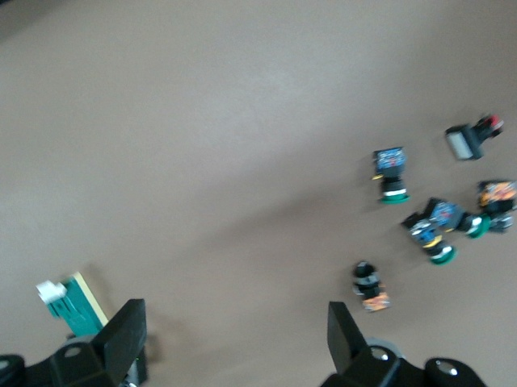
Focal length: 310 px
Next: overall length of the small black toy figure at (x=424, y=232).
8.6 cm
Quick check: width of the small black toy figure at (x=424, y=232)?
3.1 cm
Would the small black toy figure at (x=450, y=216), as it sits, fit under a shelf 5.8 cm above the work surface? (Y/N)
Y
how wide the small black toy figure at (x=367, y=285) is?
3.9 cm
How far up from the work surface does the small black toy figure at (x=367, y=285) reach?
2.5 cm
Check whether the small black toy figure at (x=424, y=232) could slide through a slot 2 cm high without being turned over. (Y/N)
N
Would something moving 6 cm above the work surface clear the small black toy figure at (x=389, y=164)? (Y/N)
Y
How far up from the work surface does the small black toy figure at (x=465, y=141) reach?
3.3 cm
